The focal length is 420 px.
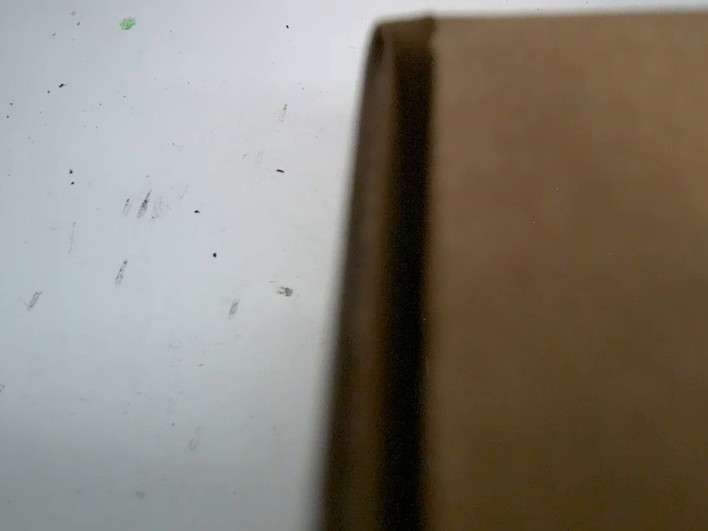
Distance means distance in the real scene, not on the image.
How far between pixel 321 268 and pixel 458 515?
0.141m

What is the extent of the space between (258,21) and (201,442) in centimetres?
26.0

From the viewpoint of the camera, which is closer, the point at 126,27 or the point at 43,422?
the point at 43,422

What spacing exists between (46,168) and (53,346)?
111 millimetres

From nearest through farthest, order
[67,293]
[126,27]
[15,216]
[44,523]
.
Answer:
[44,523]
[67,293]
[15,216]
[126,27]

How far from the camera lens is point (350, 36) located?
0.285 m

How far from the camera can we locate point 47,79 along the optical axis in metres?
0.320

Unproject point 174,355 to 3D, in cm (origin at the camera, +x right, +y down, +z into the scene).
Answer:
(-7.6, 3.5, 20.9)

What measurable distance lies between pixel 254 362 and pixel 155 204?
0.108 m

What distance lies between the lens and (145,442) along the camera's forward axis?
7.67 inches

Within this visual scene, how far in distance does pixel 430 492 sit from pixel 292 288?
139mm

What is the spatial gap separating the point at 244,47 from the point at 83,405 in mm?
219

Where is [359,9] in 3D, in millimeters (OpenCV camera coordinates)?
(5, -173, 297)

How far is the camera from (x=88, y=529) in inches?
7.30

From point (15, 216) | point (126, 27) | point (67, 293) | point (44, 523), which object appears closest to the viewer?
point (44, 523)

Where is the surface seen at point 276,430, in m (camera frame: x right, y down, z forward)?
(-0.028, 0.060, 0.185)

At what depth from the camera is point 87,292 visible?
0.234 m

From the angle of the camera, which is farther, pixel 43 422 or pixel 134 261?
pixel 134 261

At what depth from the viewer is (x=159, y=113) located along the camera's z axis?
0.933ft

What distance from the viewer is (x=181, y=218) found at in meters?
0.243

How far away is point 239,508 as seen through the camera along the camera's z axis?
0.176 meters

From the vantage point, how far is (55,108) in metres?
0.304
